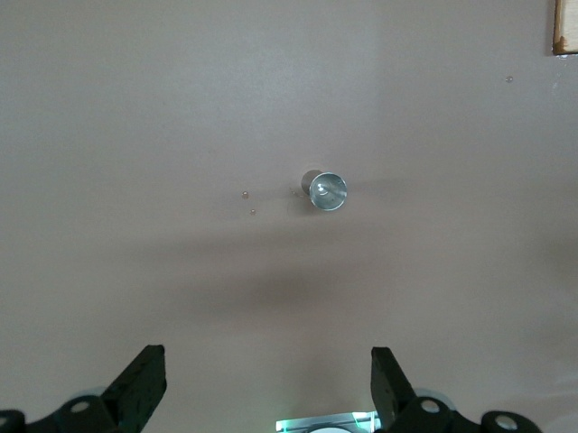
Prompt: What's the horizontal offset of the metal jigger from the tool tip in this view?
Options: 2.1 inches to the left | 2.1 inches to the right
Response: 2.1 inches to the right

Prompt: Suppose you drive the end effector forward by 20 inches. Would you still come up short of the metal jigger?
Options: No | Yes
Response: No

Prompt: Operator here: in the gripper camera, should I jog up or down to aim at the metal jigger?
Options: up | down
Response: up

